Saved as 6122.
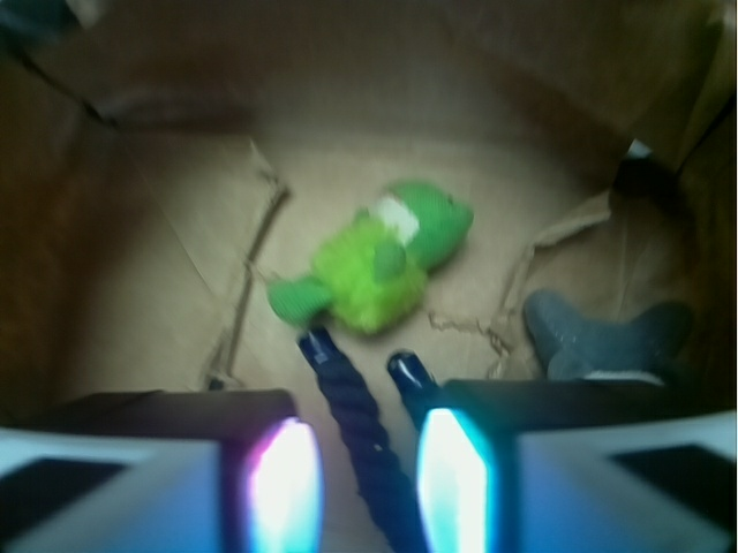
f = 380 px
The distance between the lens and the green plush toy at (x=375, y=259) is 132 mm.
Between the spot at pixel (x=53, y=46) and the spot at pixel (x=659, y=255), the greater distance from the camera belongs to the spot at pixel (x=659, y=255).
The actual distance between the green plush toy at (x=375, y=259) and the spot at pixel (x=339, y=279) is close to 15 mm.
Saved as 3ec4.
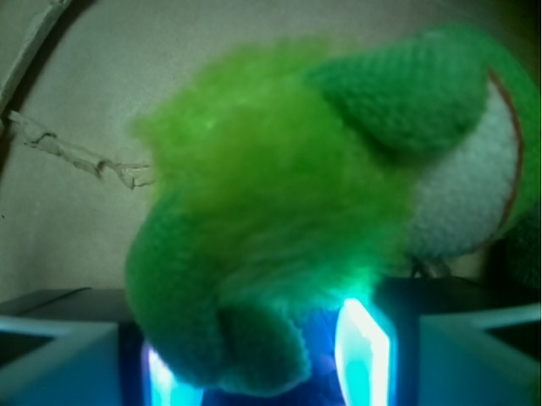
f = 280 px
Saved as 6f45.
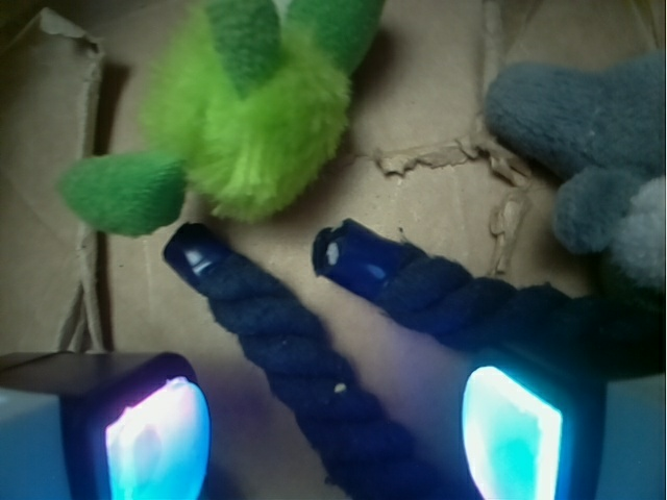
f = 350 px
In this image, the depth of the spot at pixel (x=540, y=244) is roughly 79 mm.
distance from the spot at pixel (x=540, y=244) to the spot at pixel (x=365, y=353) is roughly 49 mm
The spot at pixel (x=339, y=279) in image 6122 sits 137 mm from the camera.
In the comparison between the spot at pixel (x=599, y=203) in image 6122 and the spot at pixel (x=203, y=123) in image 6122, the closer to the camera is the spot at pixel (x=599, y=203) in image 6122.
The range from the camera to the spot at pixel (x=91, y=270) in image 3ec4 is 64 mm.
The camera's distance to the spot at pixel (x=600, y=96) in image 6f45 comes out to 63 mm.
